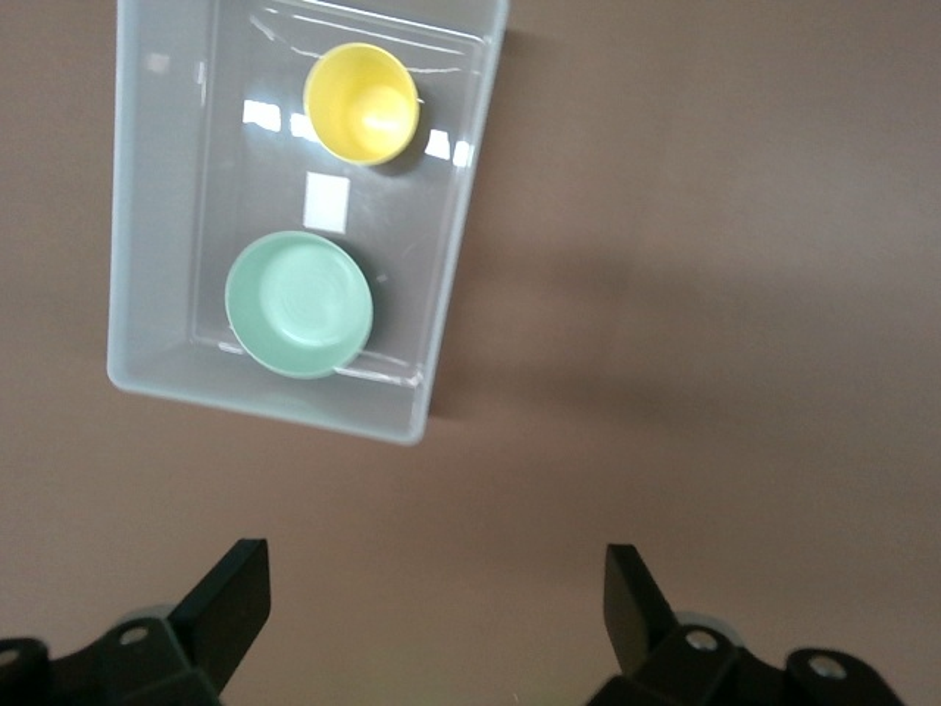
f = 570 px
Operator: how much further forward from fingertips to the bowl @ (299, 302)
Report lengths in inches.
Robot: 13.8 inches
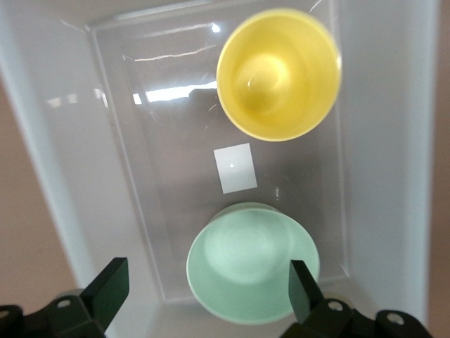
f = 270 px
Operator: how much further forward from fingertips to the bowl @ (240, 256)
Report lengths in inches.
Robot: 5.0 inches
